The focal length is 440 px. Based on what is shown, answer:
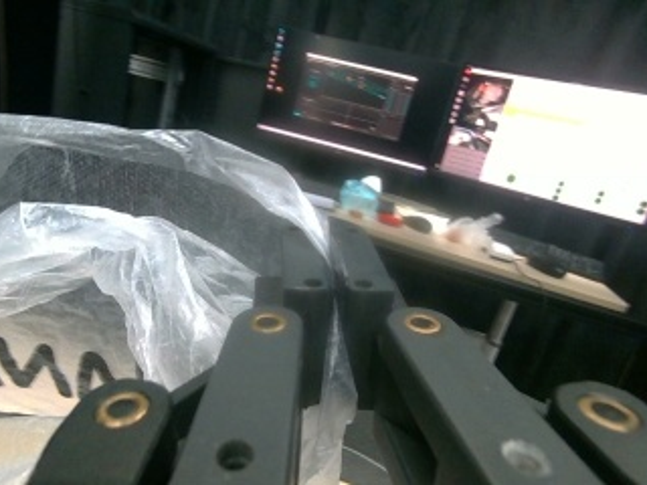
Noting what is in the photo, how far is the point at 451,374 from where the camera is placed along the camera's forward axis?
0.062 metres

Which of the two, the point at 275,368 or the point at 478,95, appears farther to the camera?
the point at 478,95

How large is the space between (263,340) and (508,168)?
4.796 feet

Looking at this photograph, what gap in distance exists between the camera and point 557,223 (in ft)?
5.292

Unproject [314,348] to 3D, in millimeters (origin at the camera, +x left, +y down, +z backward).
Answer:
(2, 20, -83)

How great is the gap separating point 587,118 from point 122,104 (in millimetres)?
1476

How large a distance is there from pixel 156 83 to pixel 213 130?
314mm

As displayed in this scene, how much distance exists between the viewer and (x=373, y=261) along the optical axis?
92 millimetres

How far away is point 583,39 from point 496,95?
1.842ft

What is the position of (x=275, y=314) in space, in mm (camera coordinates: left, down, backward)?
(8, 12, -75)

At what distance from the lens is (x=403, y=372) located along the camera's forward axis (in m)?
0.067

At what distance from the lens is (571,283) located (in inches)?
44.10

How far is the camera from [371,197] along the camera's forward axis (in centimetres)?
126.0

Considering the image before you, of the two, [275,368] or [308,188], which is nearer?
[275,368]

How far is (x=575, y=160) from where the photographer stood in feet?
4.301

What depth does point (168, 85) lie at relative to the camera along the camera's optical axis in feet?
6.296

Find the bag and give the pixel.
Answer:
[59,273]

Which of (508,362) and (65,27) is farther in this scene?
(508,362)
